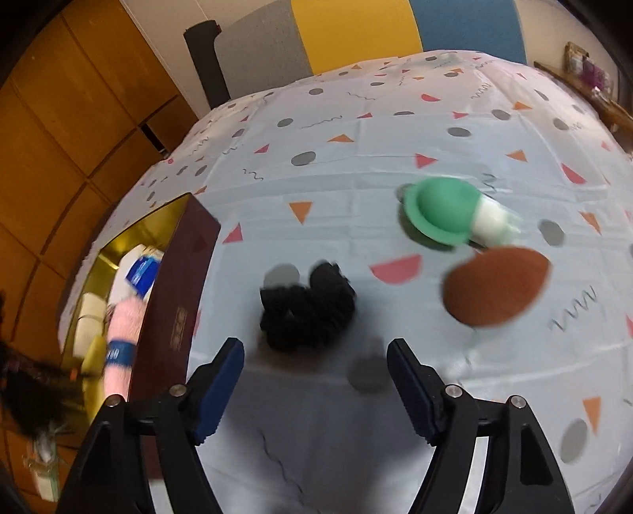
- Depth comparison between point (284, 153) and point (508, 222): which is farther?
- Of point (284, 153) and point (508, 222), the one with the larger depth is point (284, 153).
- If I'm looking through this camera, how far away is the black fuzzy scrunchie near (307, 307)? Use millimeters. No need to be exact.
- Relative to the camera, the black fuzzy scrunchie near (307, 307) sits at a depth of 144 mm.
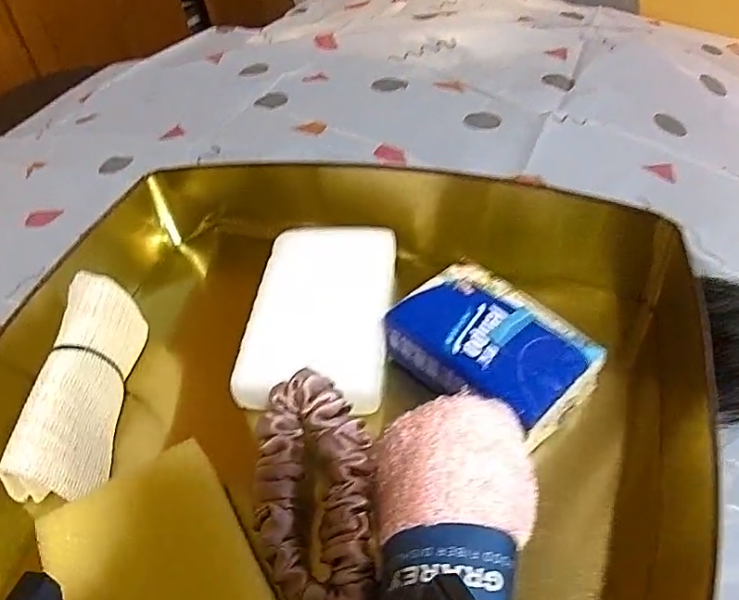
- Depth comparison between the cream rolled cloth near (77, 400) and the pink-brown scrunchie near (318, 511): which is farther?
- Of the cream rolled cloth near (77, 400) and the pink-brown scrunchie near (318, 511), the one with the larger depth is the cream rolled cloth.
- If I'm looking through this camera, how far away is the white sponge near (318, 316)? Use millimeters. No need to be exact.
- Relative to the camera, the white sponge near (318, 316) sits at a depth of 232 mm.
